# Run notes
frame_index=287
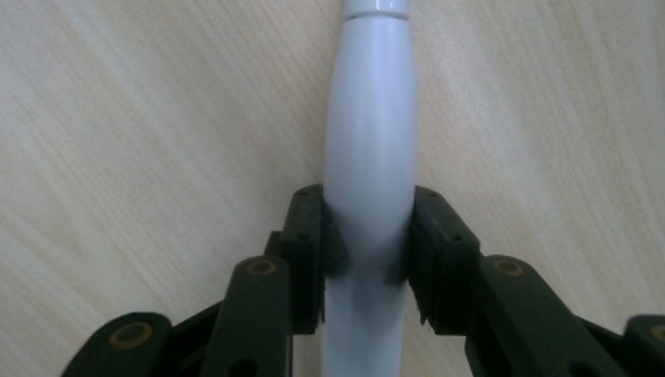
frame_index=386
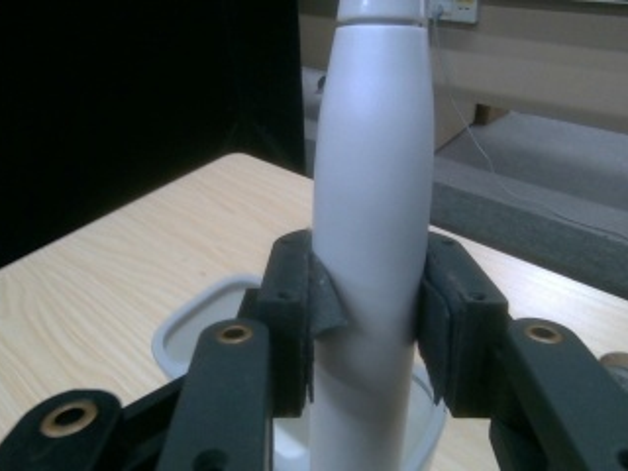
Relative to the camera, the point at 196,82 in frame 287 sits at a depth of 103mm.
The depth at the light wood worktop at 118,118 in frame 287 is 106mm.
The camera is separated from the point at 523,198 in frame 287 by 114mm.
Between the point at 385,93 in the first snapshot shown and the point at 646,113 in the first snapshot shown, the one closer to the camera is the point at 385,93 in the first snapshot shown.
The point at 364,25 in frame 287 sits 77mm from the camera.
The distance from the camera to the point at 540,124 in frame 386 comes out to 2025mm.
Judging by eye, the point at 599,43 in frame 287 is 101mm from the camera.
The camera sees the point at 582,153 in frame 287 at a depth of 110mm.
